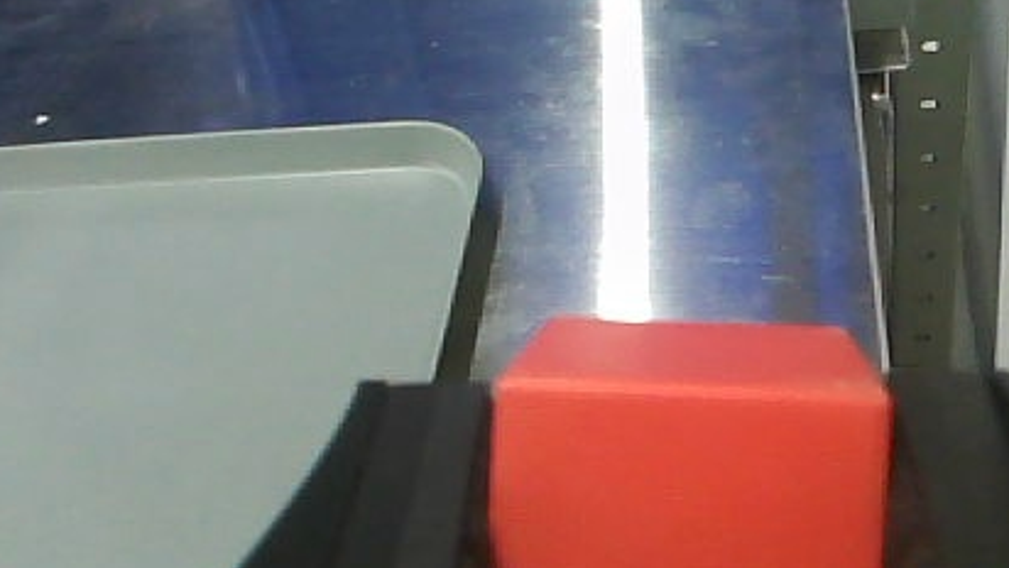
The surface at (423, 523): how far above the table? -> 22.6 cm
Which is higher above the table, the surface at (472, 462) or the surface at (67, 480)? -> the surface at (472, 462)
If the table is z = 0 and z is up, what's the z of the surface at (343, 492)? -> 22.6 cm
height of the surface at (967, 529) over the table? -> 21.9 cm
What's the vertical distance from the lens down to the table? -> 30.6 cm
